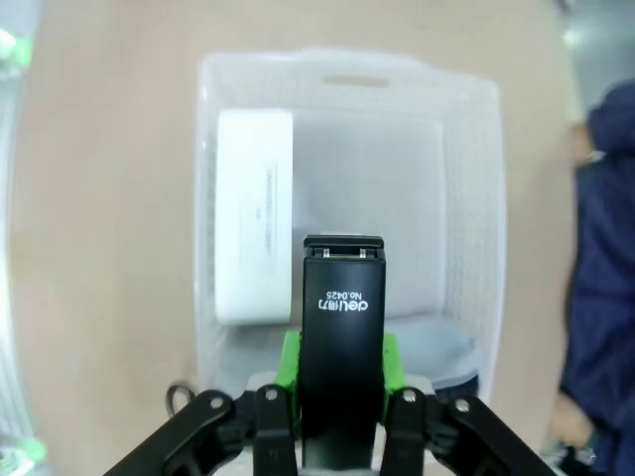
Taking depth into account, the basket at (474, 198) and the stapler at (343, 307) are 0.197 m apart.
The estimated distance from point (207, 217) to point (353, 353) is 0.141 m.
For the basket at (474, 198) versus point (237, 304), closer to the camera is point (237, 304).
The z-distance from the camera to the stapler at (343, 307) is 0.113 m.
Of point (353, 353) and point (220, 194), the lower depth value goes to point (353, 353).
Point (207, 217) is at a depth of 0.216 m.
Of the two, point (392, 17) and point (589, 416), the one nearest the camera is point (392, 17).
